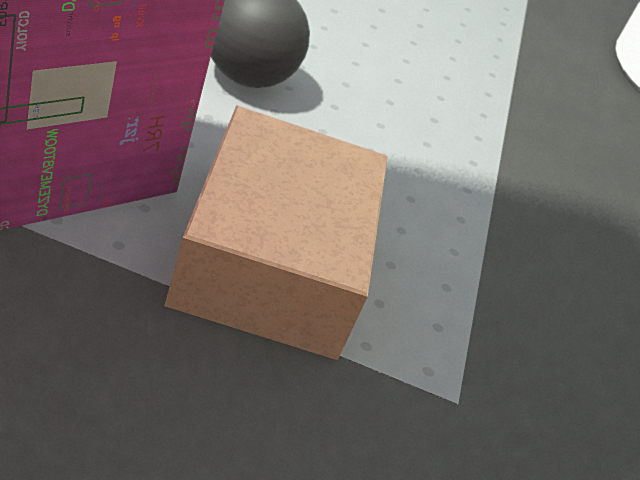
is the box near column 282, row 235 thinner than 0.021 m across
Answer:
No
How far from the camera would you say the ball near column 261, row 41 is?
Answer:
0.329 m
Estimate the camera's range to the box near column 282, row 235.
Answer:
0.252 m
